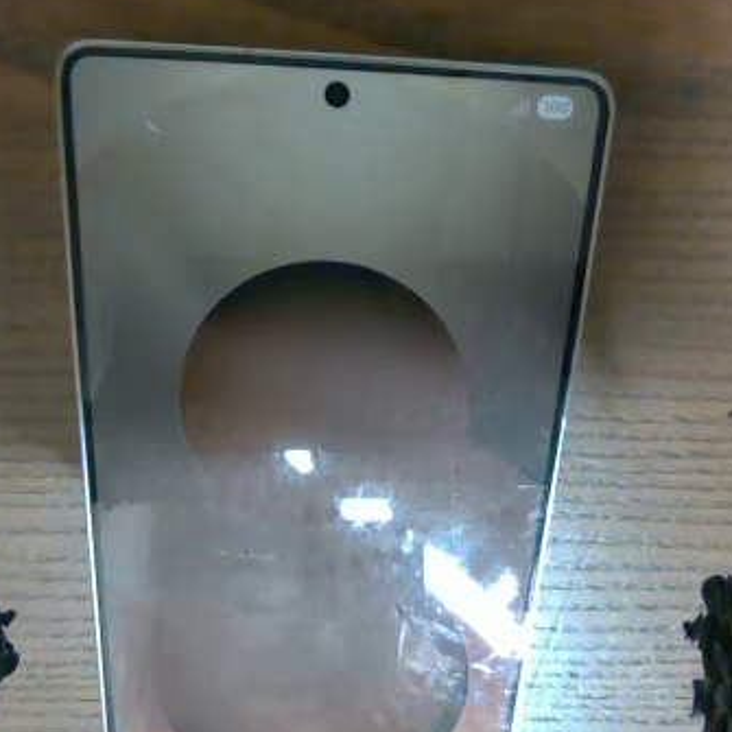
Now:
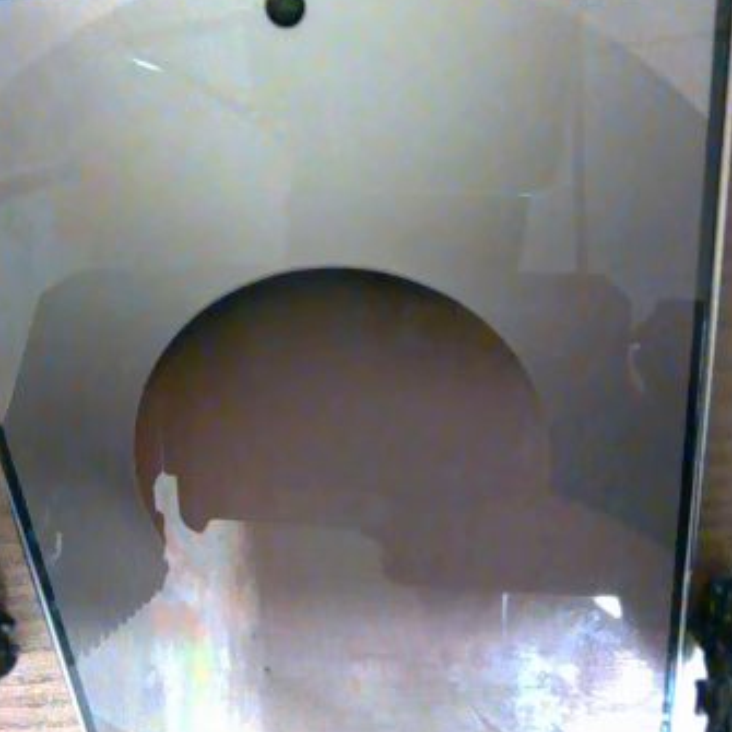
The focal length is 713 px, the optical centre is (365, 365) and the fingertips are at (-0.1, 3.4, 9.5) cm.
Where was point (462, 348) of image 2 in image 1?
[416, 328]
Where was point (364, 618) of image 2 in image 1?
[322, 521]
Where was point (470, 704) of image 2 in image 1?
[390, 595]
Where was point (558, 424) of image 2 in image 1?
[473, 389]
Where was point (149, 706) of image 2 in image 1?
[148, 567]
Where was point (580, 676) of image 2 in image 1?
[470, 577]
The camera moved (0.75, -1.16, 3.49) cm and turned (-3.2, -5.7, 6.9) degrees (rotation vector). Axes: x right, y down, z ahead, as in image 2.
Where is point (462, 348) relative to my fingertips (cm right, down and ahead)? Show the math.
Match in image 1: (416, 328)
Lens distortion: small
Without the rotation = (416, 328) rotated by (3.2, 5.7, -6.9) degrees = (481, 277)
Shift in y = 277 − 348 = -71 px
Pixels from centre = 277 − 365 = -88 px
Depth = (focal length × move down − pixels from centre × move ahead) ÷ shift = (713 × (-1.16) − (-88) × 3.49) ÷ (-71) = (-827.08 − (-307.12)) ÷ (-71) = -519.96 ÷ (-71) = 7.3 cm
Right of the camera = (x − centre x) × depth ÷ focal length = (462 − 365) × 7.3 ÷ 713 = 1.0 cm
Down from the camera = (y − centre y) × depth ÷ focal length = (348 − 365) × 7.3 ÷ 713 = -0.2 cm
From the fingertips = (right, down, depth) − fingertips = (1.0, -0.2, 7.3) − (-0.1, 3.4, 9.5) = (1.1, -3.6, -2.2) cm
Between the fingers? no
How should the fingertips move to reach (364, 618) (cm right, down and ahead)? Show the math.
Match in image 1: (322, 521)
Lens distortion: small
Without the rotation = (322, 521) rotated by (3.2, 5.7, -6.9) degrees = (409, 480)
Shift in y = 480 − 618 = -138 px
Pixels from centre = 480 − 365 = 115 px
Depth = (focal length × move down − pixels from centre × move ahead) ÷ shift = (713 × (-1.16) − 115 × 3.49) ÷ (-138) = (-827.08 − 401.35) ÷ (-138) = -1228.43 ÷ (-138) = 8.9 cm
Right of the camera = (x − centre x) × depth ÷ focal length = (364 − 365) × 8.9 ÷ 713 = 0.0 cm
Down from the camera = (y − centre y) × depth ÷ focal length = (618 − 365) × 8.9 ÷ 713 = 3.2 cm
From the fingertips = (right, down, depth) − fingertips = (0.0, 3.2, 8.9) − (-0.1, 3.4, 9.5) = (0.1, -0.2, -0.6) cm
Between the fingers? yes
